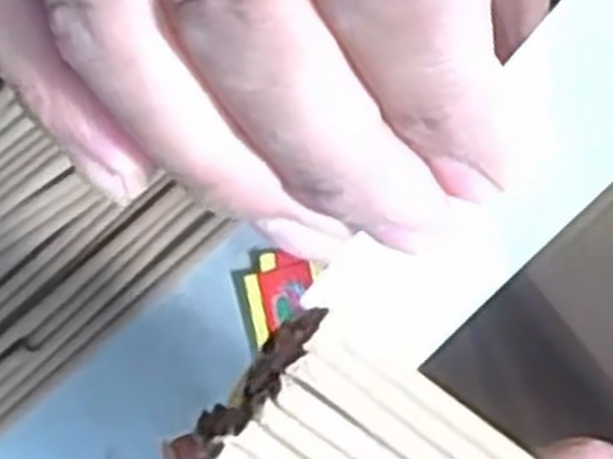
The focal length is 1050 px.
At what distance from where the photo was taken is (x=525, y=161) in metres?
0.164

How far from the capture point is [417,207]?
0.540 feet

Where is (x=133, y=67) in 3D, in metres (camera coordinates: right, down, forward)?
(-0.023, -0.023, 0.153)

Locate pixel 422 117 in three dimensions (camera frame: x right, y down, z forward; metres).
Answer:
(0.017, -0.016, 0.152)

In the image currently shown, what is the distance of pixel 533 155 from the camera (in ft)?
0.535

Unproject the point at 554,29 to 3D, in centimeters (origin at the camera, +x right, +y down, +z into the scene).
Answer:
(3.7, -3.0, 15.2)

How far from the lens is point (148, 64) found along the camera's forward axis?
15.3cm

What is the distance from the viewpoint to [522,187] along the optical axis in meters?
0.167

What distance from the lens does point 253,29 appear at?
5.62 inches

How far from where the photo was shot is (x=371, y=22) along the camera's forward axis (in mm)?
139

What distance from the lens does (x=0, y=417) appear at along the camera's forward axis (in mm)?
374

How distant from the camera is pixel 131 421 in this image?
37.0 centimetres
